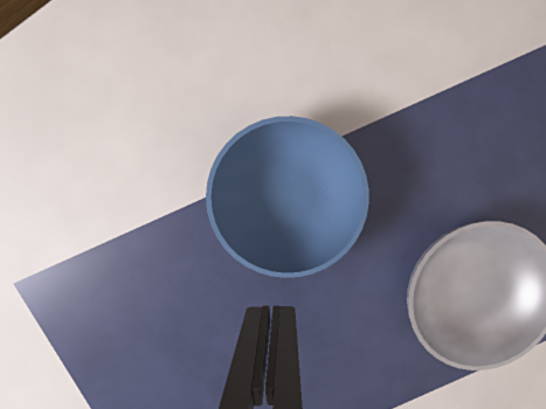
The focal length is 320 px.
Q1. What is the Euclidean distance between the bowl at pixel (287, 196) and pixel (262, 111)?
A1. roughly 5.8 centimeters

Q2. What is the Euclidean distance between pixel (228, 260) and pixel (428, 238)?
A2. roughly 14.2 centimeters

Q3. What is the Euclidean distance between pixel (360, 71) and pixel (110, 138)?
A3. roughly 16.9 centimeters

Q4. What is the Euclidean distance between pixel (0, 117) and pixel (151, 392)?
A4. roughly 21.0 centimeters

Q5. I'd like the distance from the camera to the bowl at pixel (287, 196).
A5. roughly 21.7 centimeters

Q6. Tell me the distance from the viewpoint to pixel (428, 238).
A6. roughly 22.1 centimeters

Q7. Please report the distance between the lens and pixel (110, 138).
A7. roughly 22.2 centimeters

Q8. What's the depth of pixel (151, 392) in this frame?
A8. roughly 24.5 centimeters

